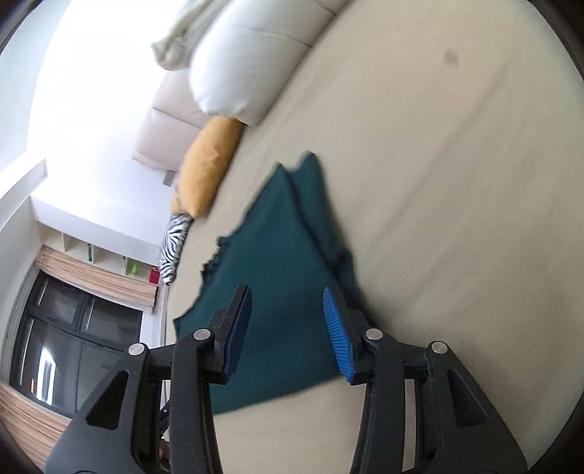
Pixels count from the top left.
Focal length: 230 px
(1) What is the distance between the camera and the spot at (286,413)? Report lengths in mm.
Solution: Approximately 148 mm.
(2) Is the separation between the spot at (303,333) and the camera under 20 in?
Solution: yes
